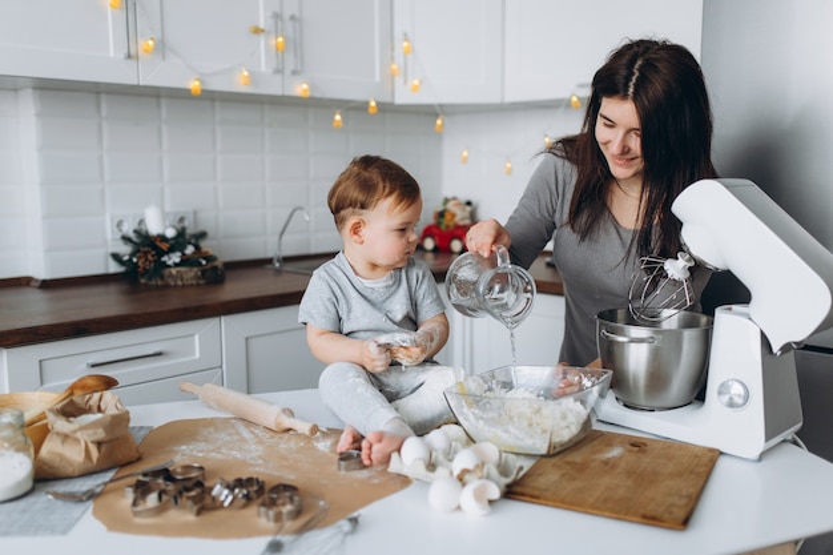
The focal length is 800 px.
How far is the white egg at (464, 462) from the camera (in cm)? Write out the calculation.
Endpoints: (451, 471), (480, 458)
Real size ≈ 4.0 cm
Size in the image = √((480 − 451)² + (471 − 458)²) = 32 px
Depth = focal length × real size / size in the image = 800 × 4.0 / 32 = 100.0 cm
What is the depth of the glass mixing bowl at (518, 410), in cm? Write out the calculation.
Endpoints: (444, 393), (606, 393)
Real size ≈ 22.4 cm
Size in the image = 606 − 444 = 162 px
Depth = focal length × real size / size in the image = 800 × 22.4 / 162 = 110.6 cm
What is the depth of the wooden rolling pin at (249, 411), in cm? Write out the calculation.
Endpoints: (180, 386), (318, 431)
Real size ≈ 22.9 cm
Size in the image = √((318 − 180)² + (431 − 386)²) = 145 px
Depth = focal length × real size / size in the image = 800 × 22.9 / 145 = 126.3 cm
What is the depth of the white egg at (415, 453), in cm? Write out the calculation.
Endpoints: (399, 452), (431, 452)
Real size ≈ 4.1 cm
Size in the image = 431 − 399 = 32 px
Depth = focal length × real size / size in the image = 800 × 4.1 / 32 = 102.5 cm
